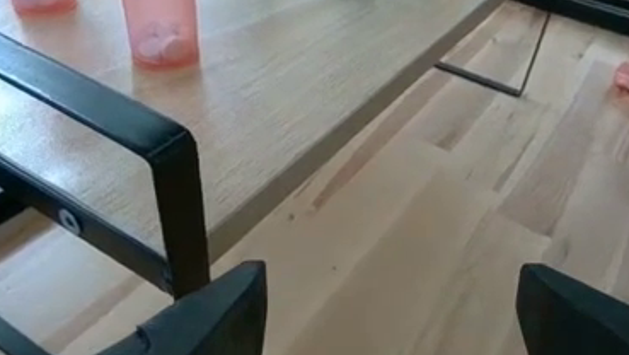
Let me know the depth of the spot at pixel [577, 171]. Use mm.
400 mm

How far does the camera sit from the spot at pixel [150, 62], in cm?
19.3 cm

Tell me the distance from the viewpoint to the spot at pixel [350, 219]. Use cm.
34.8 cm

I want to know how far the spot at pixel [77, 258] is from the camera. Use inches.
12.3 in

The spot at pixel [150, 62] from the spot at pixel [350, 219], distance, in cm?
18.5 cm

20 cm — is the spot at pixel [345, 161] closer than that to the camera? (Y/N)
N

